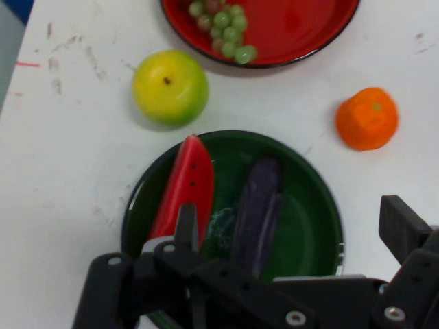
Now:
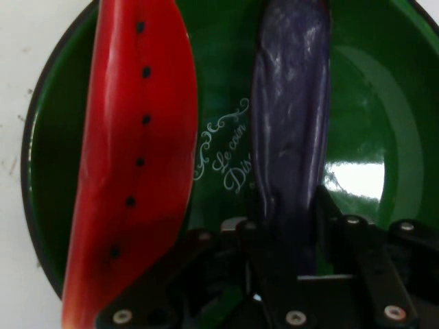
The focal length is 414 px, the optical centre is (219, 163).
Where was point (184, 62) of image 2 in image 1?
[209, 180]
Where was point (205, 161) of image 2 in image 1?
[211, 229]
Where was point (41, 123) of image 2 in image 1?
[137, 198]
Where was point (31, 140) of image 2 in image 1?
[131, 205]
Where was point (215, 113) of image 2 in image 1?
[220, 206]
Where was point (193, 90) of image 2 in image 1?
[211, 193]
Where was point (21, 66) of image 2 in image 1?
[128, 168]
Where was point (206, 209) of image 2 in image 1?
[208, 255]
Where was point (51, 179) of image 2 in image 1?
[135, 225]
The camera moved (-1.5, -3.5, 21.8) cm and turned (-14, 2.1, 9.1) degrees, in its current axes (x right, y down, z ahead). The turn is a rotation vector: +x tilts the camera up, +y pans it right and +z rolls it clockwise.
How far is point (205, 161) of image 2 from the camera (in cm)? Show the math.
Match in image 1: (211, 229)
Lens distortion: small
With the camera's turn undone = (211, 229) rotated by (14, -2.1, -9.1) degrees = (198, 129)
Disparity in y = 129 - 161 = -32 px
Pixels from centre = 129 - 163 = -34 px
Depth = (focal length * move down - pixels from centre * move ahead) / disparity = (414 * (-3.5) - (-34) * 21.8) / (-32) = (-1449 - (-741.2)) / (-32) = -707.8 / (-32) = 22.1 cm
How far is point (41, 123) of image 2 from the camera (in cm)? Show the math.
Match in image 1: (137, 198)
Lens distortion: small
With the camera's turn undone = (137, 198) rotated by (14, -2.1, -9.1) degrees = (119, 111)
Disparity in x = 119 - 41 = 78 px
Pixels from centre = 119 - 219 = -100 px
Depth = (focal length * move right - pixels from centre * move ahead) / disparity = (414 * (-1.5) - (-100) * 21.8) / 78 = (-621 - (-2180)) / 78 = 1559 / 78 = 20.0 cm
